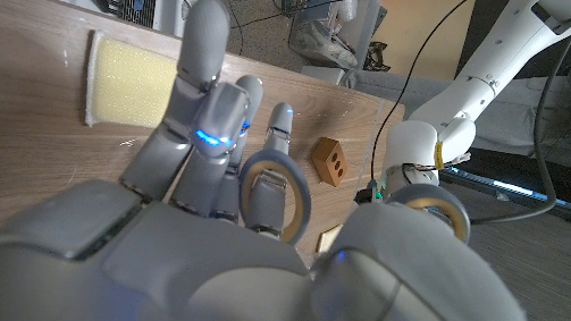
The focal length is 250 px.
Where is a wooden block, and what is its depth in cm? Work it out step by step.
Location: (328, 155)
Edges: (321, 137), (337, 185)
Size in the image = √((337 − 321)² + (185 − 137)²) = 51 px
Actual size ≈ 11.1 cm
Depth = focal length × actual size ÷ size in the image = 250 × 11.1 ÷ 51 = 54.4 cm
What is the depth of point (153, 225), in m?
0.070
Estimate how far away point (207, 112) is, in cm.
8.3
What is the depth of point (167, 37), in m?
0.277
